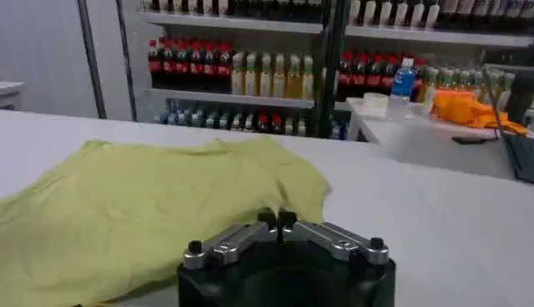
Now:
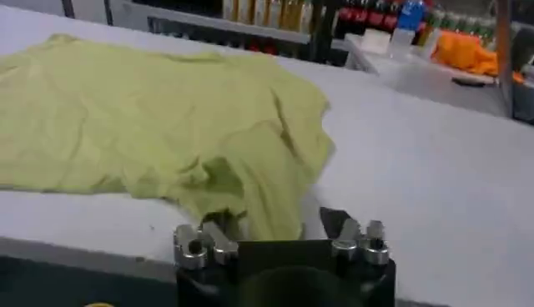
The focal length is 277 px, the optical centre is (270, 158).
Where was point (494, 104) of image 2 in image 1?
[496, 162]
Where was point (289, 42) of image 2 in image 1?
[294, 108]
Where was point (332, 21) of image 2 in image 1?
[333, 86]
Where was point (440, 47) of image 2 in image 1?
[437, 105]
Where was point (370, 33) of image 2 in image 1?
[369, 96]
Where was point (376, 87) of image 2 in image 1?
[376, 158]
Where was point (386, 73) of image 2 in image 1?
[386, 141]
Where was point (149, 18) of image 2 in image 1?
[168, 99]
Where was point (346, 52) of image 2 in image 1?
[349, 113]
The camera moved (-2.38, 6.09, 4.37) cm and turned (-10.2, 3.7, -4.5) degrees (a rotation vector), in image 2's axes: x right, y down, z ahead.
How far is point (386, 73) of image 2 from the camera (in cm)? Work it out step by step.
Match in image 1: (386, 141)
Lens distortion: small
Corrected for the turn = (386, 141) rotated by (10.2, -3.7, 4.5) degrees = (371, 100)
Disparity in y = 100 − 73 = 27 px
Pixels from centre = 100 − 158 = -58 px
Depth = (focal length × move down − pixels from centre × move ahead) / disparity = (277 × 6.09 − (-58) × 4.37) / 27 = (1686.93 − (-253.46)) / 27 = 1940.39 / 27 = 71.9 cm
